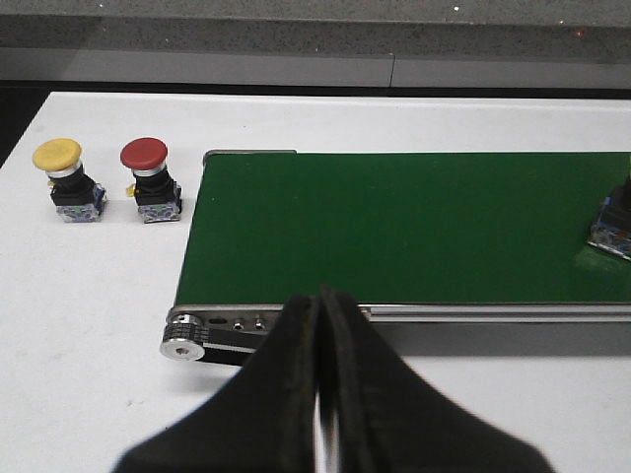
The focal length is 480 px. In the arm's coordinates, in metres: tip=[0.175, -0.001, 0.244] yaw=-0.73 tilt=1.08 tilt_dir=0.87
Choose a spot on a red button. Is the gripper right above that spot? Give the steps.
Red button: at (149, 176)
Spot straight below the gripper: below the image
Error right in the image ≈ -0.145 m
Error up in the image ≈ 0.243 m
Image right, in the arm's axes = (cos(yaw), sin(yaw)) = (cos(-0.73), sin(-0.73)) = (0.745, -0.667)
Image up, in the arm's axes = (-sin(yaw), cos(yaw)) = (0.667, 0.745)
Move = error right × image right + error up × image up = -0.145 × (0.745, -0.667) + 0.243 × (0.667, 0.745) = (0.054, 0.278) m
Target = tip + move = (0.175, -0.001) + (0.054, 0.278) = (0.229, 0.277) m
Distance to move = √(0.054² + 0.278²) = 0.283 m
Lined up (within 0.02 m)? 0.283 ≥ 0.02, so no
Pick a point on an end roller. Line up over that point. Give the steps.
End roller: at (184, 345)
Spot straight below the gripper: below the image
Error right in the image ≈ -0.084 m
Error up in the image ≈ 0.086 m
Image right, in the arm's axes = (cos(yaw), sin(yaw)) = (cos(-0.73), sin(-0.73)) = (0.745, -0.667)
Image up, in the arm's axes = (-sin(yaw), cos(yaw)) = (0.667, 0.745)
Move = error right × image right + error up × image up = -0.084 × (0.745, -0.667) + 0.086 × (0.667, 0.745) = (-0.005, 0.120) m
Target = tip + move = (0.175, -0.001) + (-0.005, 0.120) = (0.170, 0.119) m
Distance to move = √((-0.005)² + 0.120²) = 0.120 m
Lined up already (within 0.02 m)? 0.120 ≥ 0.02, so no
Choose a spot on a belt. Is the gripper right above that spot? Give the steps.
Belt: at (394, 222)
Spot straight below the gripper: below the image
Error right in the image ≈ 0.056 m
Error up in the image ≈ 0.187 m
Image right, in the arm's axes = (cos(yaw), sin(yaw)) = (cos(-0.73), sin(-0.73)) = (0.745, -0.667)
Image up, in the arm's axes = (-sin(yaw), cos(yaw)) = (0.667, 0.745)
Move = error right × image right + error up × image up = 0.056 × (0.745, -0.667) + 0.187 × (0.667, 0.745) = (0.166, 0.102) m
Target = tip + move = (0.175, -0.001) + (0.166, 0.102) = (0.341, 0.101) m
Distance to move = √(0.166² + 0.102²) = 0.195 m
Lined up (within 0.02 m)? 0.195 ≥ 0.02, so no
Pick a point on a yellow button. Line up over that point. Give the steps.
Yellow button: at (62, 177)
Spot straight below the gripper: below the image
Error right in the image ≈ -0.217 m
Error up in the image ≈ 0.242 m
Image right, in the arm's axes = (cos(yaw), sin(yaw)) = (cos(-0.73), sin(-0.73)) = (0.745, -0.667)
Image up, in the arm's axes = (-sin(yaw), cos(yaw)) = (0.667, 0.745)
Move = error right × image right + error up × image up = -0.217 × (0.745, -0.667) + 0.242 × (0.667, 0.745) = (0.000, 0.325) m
Target = tip + move = (0.175, -0.001) + (0.000, 0.325) = (0.175, 0.324) m
Distance to move = √(0.000² + 0.325²) = 0.325 m
Lined up already (within 0.02 m)? 0.325 ≥ 0.02, so no
